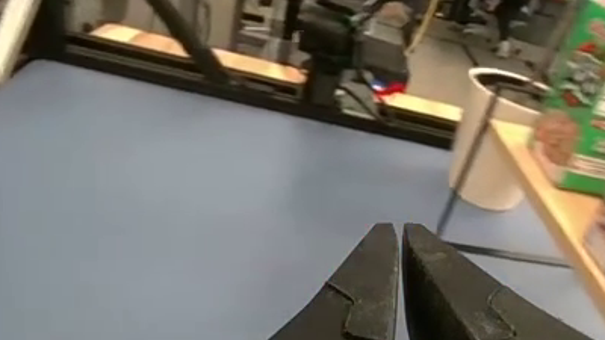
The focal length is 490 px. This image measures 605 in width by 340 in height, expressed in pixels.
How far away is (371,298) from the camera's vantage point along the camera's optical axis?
0.07m

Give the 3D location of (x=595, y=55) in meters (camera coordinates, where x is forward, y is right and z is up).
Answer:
(0.309, 0.196, 0.077)

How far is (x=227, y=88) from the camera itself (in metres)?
0.70

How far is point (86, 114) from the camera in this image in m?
0.60

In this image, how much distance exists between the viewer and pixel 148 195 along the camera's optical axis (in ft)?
1.60

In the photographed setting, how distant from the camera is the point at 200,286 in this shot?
0.40 m

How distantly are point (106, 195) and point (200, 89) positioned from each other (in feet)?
0.87

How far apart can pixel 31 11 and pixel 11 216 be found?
1.082 ft

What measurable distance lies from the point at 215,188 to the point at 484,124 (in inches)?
10.84

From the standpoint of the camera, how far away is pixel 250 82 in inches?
27.76

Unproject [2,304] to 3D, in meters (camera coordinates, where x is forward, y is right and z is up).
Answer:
(0.355, -0.200, -0.090)

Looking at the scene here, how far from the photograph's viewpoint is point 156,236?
44.0 centimetres

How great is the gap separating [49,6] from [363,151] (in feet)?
1.46

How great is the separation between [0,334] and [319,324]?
0.34 meters

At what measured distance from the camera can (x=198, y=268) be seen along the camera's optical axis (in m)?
0.41

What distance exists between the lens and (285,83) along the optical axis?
27.96 inches

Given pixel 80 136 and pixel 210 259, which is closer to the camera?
pixel 210 259

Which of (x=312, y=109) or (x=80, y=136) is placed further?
(x=312, y=109)

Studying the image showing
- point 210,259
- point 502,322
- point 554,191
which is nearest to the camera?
point 502,322

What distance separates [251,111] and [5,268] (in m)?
0.38

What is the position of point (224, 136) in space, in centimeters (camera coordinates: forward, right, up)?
(62.0, -9.3, 4.1)

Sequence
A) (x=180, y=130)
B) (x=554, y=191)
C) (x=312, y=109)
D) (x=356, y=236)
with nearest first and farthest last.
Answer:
(x=554, y=191)
(x=356, y=236)
(x=180, y=130)
(x=312, y=109)

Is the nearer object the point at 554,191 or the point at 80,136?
the point at 554,191
